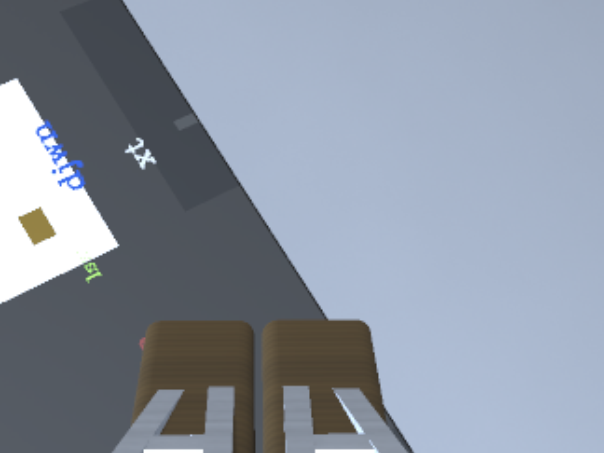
How much depth separates the surface at (21, 366) from the surface at (356, 315)?
a) 7.0 centimetres b) 10.5 centimetres c) 15.9 centimetres
-> a
Find the depth of the surface at (427, 263).
a) 27.3 centimetres b) 16.7 centimetres
-> a
What distance is the surface at (414, 280) from the camera at?
a) 46.5 centimetres b) 27.0 centimetres c) 80.2 centimetres d) 15.7 centimetres
-> b
Is the surface at (586, 187) more than 40 centimetres from where the picture was taken?
a) Yes b) No
-> b
is the camera less than 40 centimetres away from the surface at (329, 131)
a) Yes b) No
-> a
